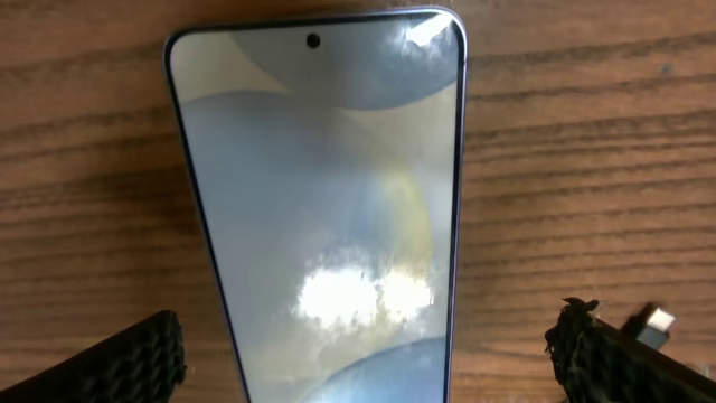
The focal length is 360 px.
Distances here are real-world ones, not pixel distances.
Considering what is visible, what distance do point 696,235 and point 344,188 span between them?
125 millimetres

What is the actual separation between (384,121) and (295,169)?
2.8 cm

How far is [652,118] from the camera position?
0.357ft

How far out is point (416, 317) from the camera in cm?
12.2

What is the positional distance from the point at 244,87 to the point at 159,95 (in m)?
0.025

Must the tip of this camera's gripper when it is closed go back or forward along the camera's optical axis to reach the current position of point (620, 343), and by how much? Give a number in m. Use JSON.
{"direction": "back", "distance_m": 0.022}

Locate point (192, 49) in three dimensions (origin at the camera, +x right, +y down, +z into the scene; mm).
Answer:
(-42, -39, 92)

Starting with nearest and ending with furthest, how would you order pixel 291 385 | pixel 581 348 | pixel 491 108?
pixel 581 348, pixel 491 108, pixel 291 385

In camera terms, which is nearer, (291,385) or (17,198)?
(17,198)

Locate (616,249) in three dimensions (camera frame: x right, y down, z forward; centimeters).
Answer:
(9.0, 1.6, 12.6)

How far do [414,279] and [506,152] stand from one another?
0.048m

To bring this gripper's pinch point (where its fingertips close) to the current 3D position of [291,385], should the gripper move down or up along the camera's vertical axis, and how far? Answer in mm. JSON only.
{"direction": "down", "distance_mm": 33}

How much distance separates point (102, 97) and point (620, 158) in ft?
0.504

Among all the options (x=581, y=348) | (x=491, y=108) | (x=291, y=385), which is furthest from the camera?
(x=291, y=385)

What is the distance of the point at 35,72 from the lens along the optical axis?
9.5 cm

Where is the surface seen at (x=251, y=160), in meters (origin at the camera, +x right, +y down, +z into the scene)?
(-0.030, -0.012, 0.102)

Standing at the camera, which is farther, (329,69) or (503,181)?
(503,181)

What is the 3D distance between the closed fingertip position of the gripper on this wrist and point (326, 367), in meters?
0.043

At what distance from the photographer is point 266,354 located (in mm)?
126

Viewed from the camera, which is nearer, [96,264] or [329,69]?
[329,69]

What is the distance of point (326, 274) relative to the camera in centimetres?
11.5

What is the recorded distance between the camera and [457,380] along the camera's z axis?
0.477 feet

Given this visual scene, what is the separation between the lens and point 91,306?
0.123 meters

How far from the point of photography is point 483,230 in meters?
0.120

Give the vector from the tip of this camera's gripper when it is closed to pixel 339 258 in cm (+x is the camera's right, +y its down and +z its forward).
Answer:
(-0.5, -1.6, 1.7)

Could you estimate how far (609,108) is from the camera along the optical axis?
0.107m

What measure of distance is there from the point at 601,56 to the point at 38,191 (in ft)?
0.551
